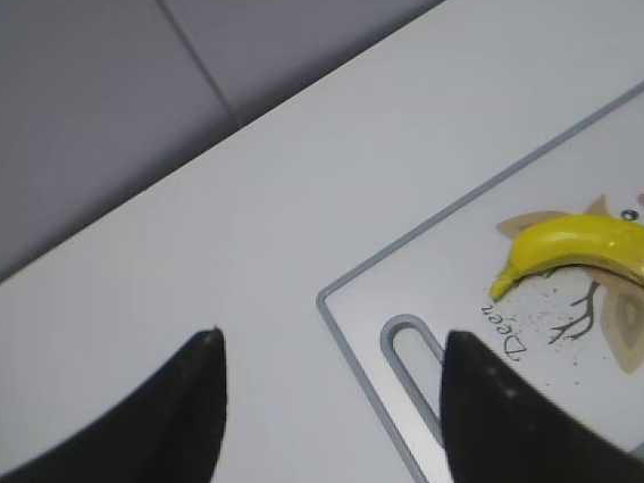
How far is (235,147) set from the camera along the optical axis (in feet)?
1.97

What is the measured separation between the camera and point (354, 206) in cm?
51.7

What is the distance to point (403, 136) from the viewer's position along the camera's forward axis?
0.53 meters

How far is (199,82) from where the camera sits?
566 mm

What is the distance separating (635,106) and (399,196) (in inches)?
8.10

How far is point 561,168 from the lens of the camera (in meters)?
0.46

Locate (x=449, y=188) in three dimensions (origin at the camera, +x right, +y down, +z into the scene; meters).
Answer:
(0.112, -0.047, 0.490)

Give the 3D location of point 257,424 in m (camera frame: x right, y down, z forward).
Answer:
(-0.053, 0.150, 0.464)

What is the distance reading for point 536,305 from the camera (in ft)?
1.38

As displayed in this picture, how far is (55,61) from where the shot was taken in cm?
48.0

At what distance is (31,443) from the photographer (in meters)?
0.54

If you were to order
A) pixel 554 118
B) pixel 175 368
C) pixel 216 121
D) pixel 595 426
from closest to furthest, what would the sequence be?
pixel 175 368 < pixel 595 426 < pixel 554 118 < pixel 216 121

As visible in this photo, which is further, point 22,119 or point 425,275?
point 22,119

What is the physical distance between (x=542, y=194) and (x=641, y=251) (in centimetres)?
9.2

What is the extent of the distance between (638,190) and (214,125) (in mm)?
418

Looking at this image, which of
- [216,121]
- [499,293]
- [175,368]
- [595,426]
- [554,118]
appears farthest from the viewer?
[216,121]

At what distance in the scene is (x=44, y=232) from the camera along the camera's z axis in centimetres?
61.4

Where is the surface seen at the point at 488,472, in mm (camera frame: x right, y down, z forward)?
(27, 37, 91)

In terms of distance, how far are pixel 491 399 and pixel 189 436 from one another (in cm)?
5.0

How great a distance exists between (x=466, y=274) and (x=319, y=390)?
0.496ft

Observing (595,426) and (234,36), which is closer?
(595,426)

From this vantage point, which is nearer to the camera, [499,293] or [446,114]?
[499,293]

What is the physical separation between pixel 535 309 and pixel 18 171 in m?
0.48
